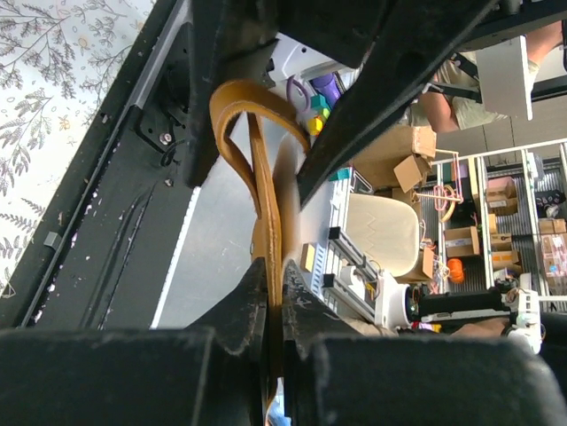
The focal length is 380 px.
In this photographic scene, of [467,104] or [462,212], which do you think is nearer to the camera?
[467,104]

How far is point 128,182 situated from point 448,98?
1.436 meters

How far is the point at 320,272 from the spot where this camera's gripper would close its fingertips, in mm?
646

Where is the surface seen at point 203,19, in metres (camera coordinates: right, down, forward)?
(-0.024, -0.058, 0.114)

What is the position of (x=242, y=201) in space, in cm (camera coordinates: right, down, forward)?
(-6.4, -1.7, 59.4)

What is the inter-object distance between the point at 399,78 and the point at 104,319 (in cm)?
37.4

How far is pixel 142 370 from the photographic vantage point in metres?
0.032

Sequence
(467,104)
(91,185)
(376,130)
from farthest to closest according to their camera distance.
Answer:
1. (467,104)
2. (91,185)
3. (376,130)

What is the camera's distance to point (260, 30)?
134 mm

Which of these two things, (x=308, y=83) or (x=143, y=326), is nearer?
(x=143, y=326)

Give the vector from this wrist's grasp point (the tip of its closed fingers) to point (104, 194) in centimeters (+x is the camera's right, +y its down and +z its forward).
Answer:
(-18.5, -3.9, 24.9)

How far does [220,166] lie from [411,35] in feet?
1.574

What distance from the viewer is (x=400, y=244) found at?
155.6 centimetres

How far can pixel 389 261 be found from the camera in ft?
5.096

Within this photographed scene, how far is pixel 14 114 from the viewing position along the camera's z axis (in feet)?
1.094

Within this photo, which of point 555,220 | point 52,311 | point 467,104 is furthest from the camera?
point 555,220

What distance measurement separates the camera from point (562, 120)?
3.890m

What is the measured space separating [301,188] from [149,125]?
0.371 meters

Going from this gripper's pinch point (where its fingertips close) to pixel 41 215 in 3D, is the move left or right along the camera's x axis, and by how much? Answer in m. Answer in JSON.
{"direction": "left", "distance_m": 0.218}

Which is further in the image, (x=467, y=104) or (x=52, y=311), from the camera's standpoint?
(x=467, y=104)

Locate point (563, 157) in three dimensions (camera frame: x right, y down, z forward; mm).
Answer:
(2712, -537, 3691)

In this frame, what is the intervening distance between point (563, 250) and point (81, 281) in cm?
401.5

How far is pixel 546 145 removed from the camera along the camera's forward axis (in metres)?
3.806

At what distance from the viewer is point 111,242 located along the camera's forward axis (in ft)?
1.305

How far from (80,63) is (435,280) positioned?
11.528 ft

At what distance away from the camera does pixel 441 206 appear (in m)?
3.882

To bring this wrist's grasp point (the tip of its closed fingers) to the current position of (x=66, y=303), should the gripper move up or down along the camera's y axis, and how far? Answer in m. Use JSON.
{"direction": "down", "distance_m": 0.064}
